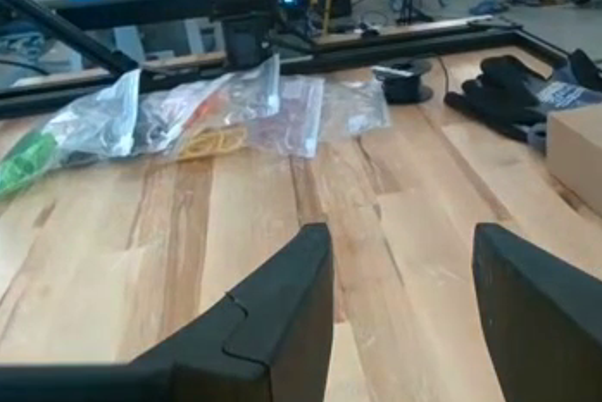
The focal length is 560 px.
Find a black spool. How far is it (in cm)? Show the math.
Location: (406, 92)
Edge pixels: (403, 61), (403, 104)
Size in pixels = 104 - 61 = 43 px
Physical size: about 5.1 cm
Distance from the camera = focal length * physical size / size in pixels = 560 * 5.1 / 43 = 66.4 cm
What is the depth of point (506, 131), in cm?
52.5
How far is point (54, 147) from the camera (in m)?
0.528
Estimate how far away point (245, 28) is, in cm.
67.7
